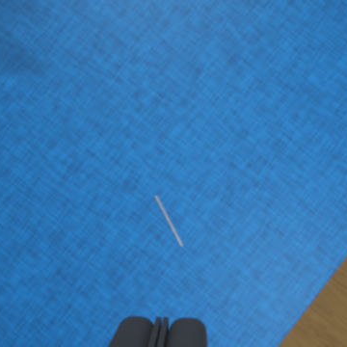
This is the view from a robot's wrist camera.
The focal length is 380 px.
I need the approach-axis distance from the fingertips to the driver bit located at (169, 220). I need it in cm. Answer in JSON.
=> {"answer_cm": 29.9}
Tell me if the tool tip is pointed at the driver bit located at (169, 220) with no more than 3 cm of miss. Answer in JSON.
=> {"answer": true}
